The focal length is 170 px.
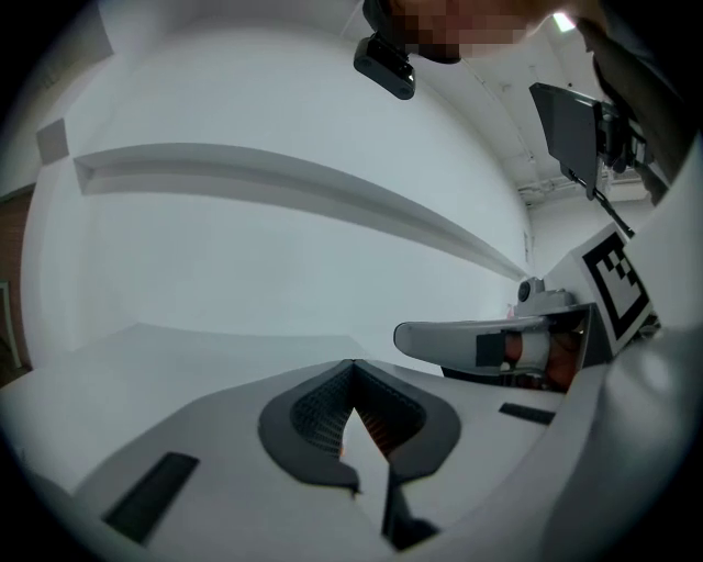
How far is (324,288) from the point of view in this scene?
78.5cm

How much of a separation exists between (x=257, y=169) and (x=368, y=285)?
79.0 cm

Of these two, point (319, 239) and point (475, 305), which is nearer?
point (319, 239)

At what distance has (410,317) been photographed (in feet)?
3.44

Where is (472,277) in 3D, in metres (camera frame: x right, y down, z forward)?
(1.257, -0.032, 1.512)

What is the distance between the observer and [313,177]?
0.68 metres

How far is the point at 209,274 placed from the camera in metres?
0.55

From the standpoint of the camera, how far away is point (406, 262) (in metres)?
1.04

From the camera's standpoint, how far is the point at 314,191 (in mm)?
752

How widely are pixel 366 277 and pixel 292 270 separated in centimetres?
38.8

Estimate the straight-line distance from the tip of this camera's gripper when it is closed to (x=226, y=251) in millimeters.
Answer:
722

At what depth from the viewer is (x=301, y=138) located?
55.3 centimetres

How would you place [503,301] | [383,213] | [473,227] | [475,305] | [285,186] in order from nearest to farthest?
1. [285,186]
2. [383,213]
3. [473,227]
4. [475,305]
5. [503,301]

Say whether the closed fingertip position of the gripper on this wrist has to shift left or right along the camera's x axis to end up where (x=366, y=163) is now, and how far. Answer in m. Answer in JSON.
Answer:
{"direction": "right", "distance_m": 0.059}

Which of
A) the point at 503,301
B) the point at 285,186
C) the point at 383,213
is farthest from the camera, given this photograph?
the point at 503,301

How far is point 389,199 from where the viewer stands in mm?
852

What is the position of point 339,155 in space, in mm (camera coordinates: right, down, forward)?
(-56, -560, 638)

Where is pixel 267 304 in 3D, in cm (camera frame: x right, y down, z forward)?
(-36.4, 10.5, 66.1)

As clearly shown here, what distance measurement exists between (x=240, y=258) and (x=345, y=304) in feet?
1.74

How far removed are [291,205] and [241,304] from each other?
0.49 metres

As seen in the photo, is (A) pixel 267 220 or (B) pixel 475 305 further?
(B) pixel 475 305

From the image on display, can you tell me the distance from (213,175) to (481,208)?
2.14 m

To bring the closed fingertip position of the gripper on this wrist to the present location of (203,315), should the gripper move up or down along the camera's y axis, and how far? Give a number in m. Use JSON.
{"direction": "down", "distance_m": 0.091}

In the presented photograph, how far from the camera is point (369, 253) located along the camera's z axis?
0.91m

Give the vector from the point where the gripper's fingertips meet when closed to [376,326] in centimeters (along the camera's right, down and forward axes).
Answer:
(12.8, 21.3, 81.5)

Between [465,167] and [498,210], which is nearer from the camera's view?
[465,167]

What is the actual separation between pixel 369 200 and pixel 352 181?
8.15 inches
